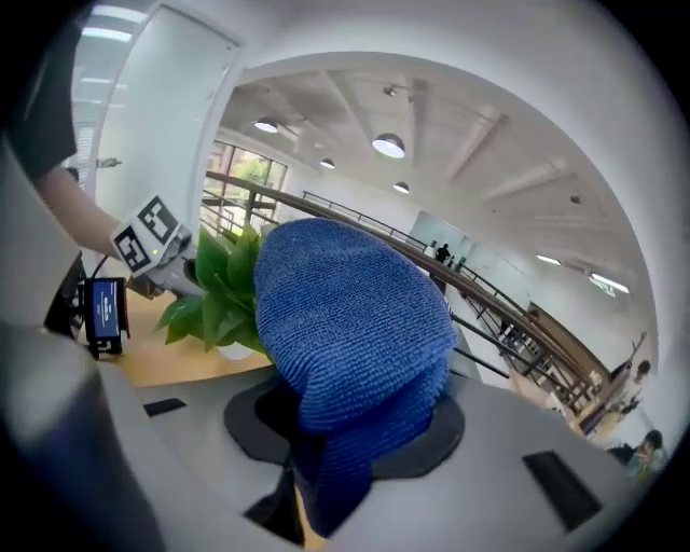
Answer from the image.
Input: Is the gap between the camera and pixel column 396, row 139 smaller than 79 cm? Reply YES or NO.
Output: NO
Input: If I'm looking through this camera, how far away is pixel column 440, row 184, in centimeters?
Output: About 432.4 cm from the camera.
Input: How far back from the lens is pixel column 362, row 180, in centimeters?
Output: Looks like 518.7 cm.
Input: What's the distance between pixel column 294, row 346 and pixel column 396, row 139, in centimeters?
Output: About 281.0 cm.
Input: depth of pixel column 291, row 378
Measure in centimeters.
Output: Pixel column 291, row 378 sits about 6.2 cm away.
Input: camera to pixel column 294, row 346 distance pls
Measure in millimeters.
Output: I'd say 63 mm.
